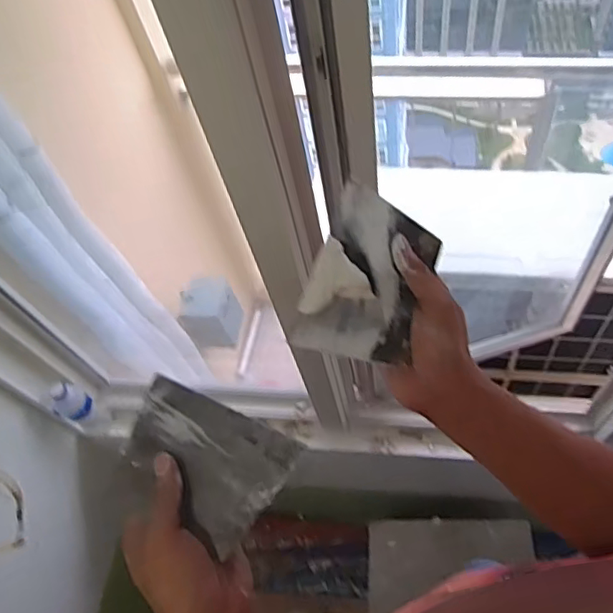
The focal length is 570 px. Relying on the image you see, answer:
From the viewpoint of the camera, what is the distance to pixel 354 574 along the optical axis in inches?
76.06

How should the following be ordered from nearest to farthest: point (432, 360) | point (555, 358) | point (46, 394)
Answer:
point (432, 360), point (46, 394), point (555, 358)

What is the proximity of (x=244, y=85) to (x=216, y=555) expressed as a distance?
37.9 centimetres

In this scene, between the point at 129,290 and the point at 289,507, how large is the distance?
986 millimetres

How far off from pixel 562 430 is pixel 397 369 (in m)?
0.13

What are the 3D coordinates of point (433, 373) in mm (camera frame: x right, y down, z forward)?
(98, 51, 428)

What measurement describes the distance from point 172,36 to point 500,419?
0.39 m

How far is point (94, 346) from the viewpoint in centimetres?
132.9

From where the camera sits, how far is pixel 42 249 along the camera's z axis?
3.743ft

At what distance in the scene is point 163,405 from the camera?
0.49 meters

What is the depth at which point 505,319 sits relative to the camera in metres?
1.18

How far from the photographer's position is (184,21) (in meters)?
0.44

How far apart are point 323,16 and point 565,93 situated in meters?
1.21

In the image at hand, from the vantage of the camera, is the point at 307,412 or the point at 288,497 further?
the point at 288,497

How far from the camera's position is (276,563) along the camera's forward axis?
1975 mm

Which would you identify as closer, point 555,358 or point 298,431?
point 298,431

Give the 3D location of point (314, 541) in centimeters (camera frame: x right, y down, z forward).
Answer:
(3.8, 79.0, 198.3)

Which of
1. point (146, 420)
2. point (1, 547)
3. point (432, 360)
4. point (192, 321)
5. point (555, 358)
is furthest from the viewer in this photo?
point (192, 321)

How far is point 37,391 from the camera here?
3.955 feet

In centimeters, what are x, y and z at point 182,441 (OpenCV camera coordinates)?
(-9.6, 10.7, 47.8)

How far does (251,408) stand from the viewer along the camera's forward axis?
1315 millimetres

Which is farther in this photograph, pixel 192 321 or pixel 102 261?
pixel 192 321

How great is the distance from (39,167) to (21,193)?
7.9 cm
